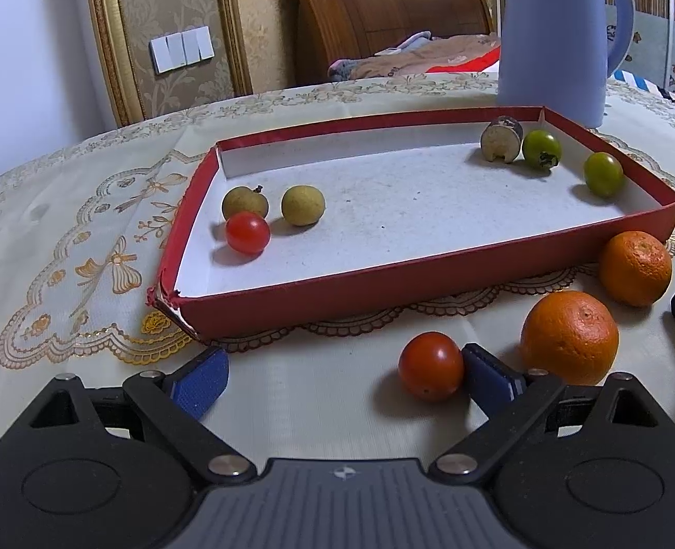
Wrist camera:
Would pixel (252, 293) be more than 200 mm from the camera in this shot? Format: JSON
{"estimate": false}
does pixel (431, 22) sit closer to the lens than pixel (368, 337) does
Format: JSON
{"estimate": false}
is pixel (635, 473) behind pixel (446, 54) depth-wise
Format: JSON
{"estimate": false}
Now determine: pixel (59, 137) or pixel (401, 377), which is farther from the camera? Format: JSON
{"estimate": "pixel (59, 137)"}
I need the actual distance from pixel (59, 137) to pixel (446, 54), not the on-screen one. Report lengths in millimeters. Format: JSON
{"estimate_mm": 1262}
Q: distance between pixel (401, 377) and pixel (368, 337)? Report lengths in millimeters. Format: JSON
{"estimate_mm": 35}
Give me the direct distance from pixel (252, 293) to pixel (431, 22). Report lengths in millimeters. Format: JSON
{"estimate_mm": 1879}
